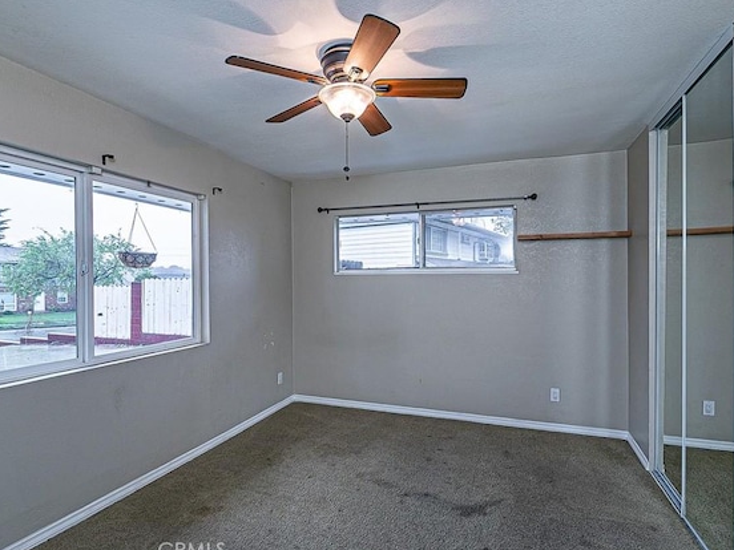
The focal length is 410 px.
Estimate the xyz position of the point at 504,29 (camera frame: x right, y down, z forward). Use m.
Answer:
(0.59, -1.05, 1.80)

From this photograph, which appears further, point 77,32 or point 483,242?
point 483,242

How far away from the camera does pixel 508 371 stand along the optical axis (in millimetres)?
3822

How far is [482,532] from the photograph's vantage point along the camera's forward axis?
222cm

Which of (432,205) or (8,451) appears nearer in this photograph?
(8,451)

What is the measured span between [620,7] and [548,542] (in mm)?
2484

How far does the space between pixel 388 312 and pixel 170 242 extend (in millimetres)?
2145

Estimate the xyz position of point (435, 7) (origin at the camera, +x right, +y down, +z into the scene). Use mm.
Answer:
(266, -1044, 1629)

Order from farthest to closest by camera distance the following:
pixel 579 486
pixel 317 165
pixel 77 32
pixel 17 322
1. pixel 317 165
2. pixel 579 486
3. pixel 17 322
4. pixel 77 32

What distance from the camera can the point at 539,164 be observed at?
3.73 metres

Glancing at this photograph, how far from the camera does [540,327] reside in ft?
12.2

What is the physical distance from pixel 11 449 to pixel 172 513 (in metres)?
0.89

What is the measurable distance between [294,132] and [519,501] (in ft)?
9.39

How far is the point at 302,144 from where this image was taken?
3.28m

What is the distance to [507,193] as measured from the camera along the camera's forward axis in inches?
151

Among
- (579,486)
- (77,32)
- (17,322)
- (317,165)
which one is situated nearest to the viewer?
(77,32)

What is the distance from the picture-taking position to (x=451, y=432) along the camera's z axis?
3.65 metres

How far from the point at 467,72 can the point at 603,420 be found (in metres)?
3.09

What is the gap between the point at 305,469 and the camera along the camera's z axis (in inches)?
115

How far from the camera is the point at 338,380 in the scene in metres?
4.45

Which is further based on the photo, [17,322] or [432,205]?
[432,205]

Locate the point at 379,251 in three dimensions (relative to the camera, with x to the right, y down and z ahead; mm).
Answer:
(129, -243, 4349)

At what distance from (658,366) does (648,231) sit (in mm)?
916
